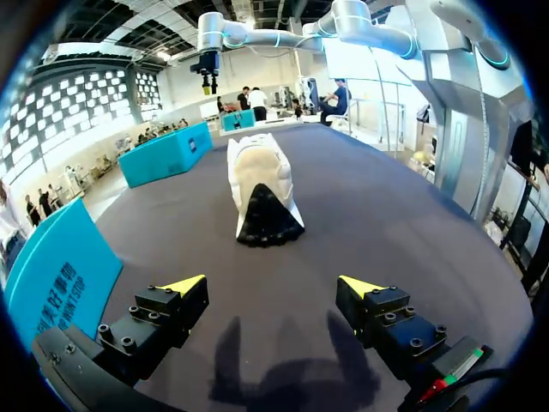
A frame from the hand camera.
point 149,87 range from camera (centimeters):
434.8
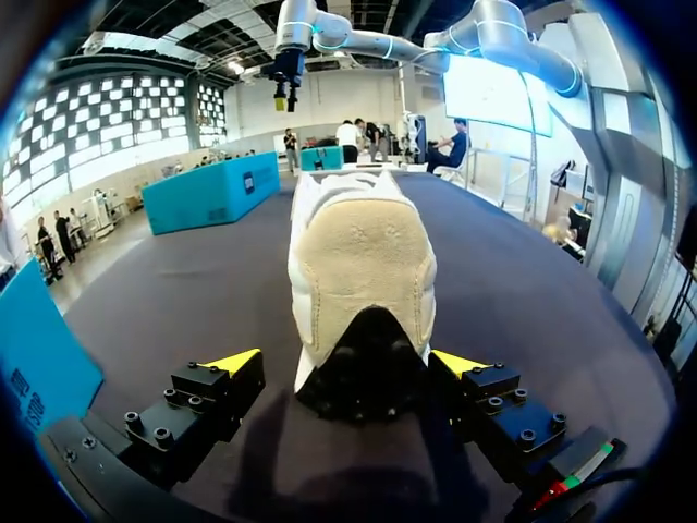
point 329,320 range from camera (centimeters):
8.5
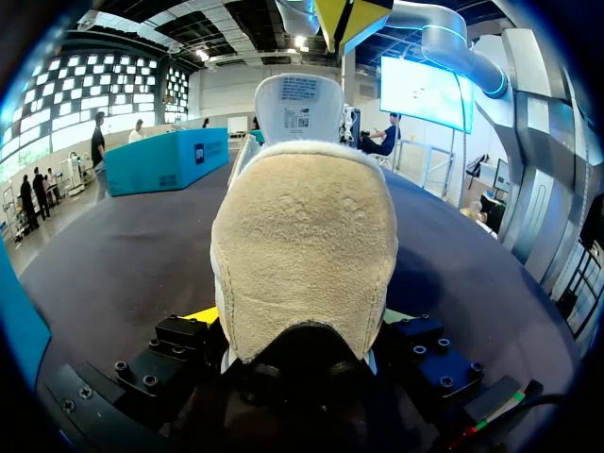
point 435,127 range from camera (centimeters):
248.6
